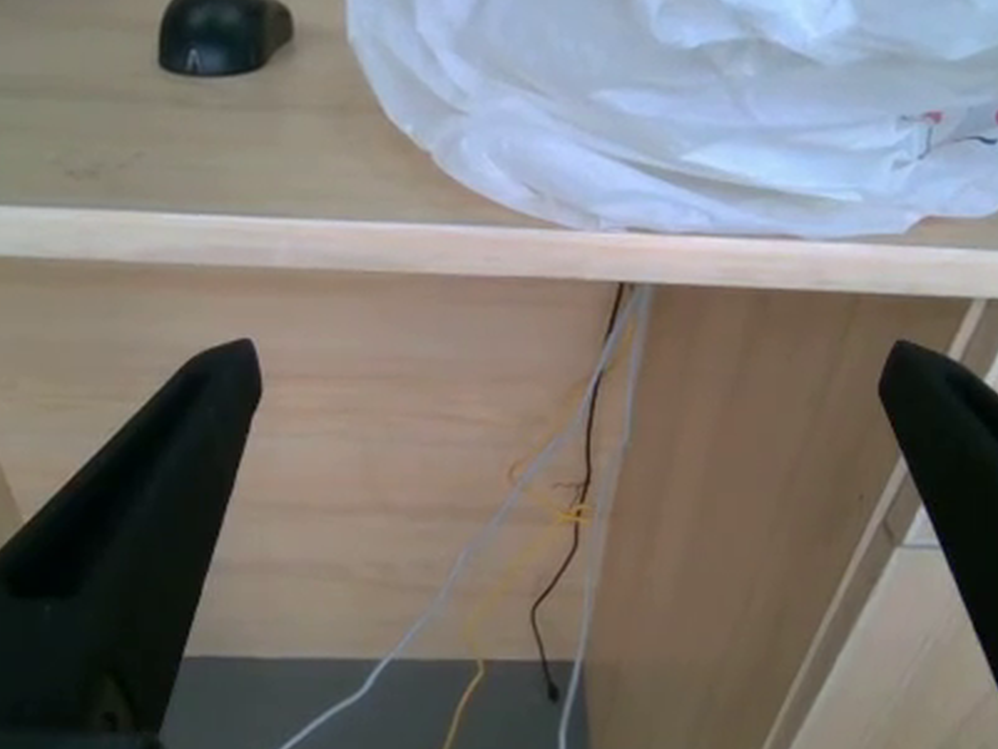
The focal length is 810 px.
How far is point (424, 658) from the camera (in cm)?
107.6
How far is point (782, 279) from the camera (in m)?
0.284
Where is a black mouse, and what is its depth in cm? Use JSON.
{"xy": [227, 26], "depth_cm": 37.3}
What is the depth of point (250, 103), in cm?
34.7
